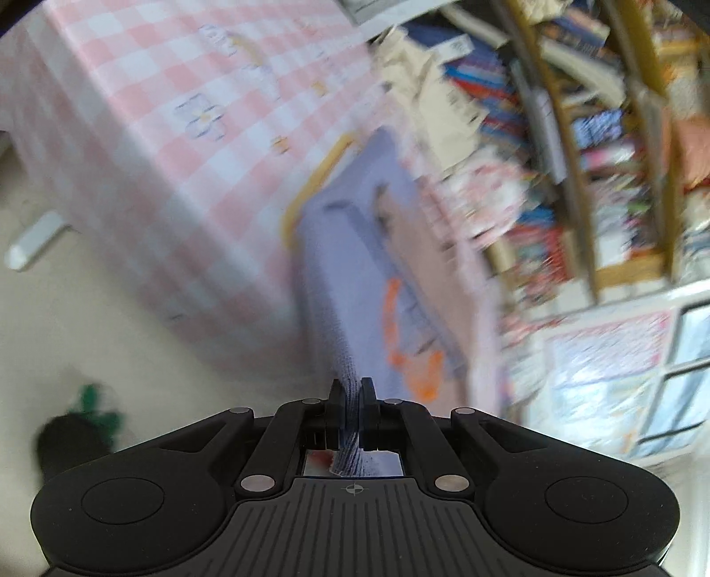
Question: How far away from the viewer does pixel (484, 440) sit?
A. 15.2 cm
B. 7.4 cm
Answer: B.

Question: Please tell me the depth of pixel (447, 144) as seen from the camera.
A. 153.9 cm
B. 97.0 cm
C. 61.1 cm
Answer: C.

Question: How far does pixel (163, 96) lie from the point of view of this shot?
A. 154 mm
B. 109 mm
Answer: A.

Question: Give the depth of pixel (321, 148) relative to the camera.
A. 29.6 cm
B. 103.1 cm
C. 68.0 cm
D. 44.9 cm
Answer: A.

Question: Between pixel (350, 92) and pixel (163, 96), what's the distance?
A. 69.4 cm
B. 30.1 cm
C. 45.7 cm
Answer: B.

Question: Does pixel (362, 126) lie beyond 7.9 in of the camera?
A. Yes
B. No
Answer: A.

